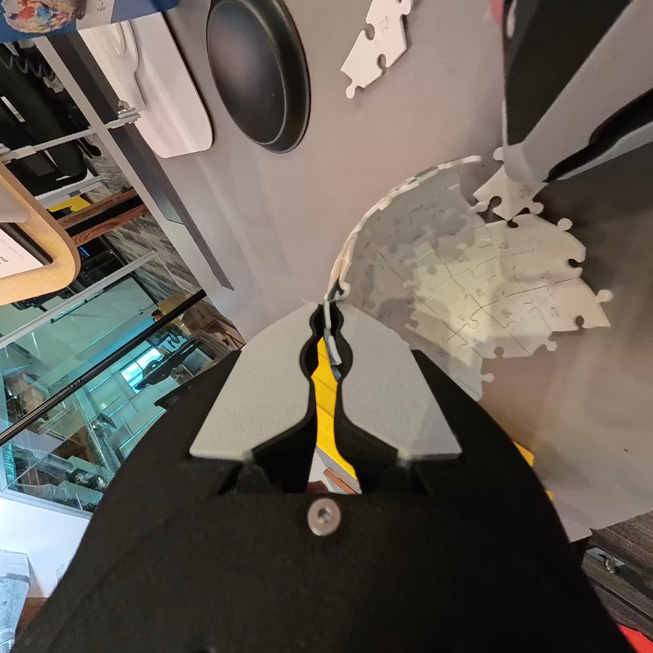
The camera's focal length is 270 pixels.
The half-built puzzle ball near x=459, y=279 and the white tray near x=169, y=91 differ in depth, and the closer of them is the half-built puzzle ball.
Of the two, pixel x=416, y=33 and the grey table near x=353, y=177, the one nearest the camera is pixel x=416, y=33.
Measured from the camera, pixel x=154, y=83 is 25.9 cm away.
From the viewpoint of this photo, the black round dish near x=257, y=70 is 17.1 cm away.
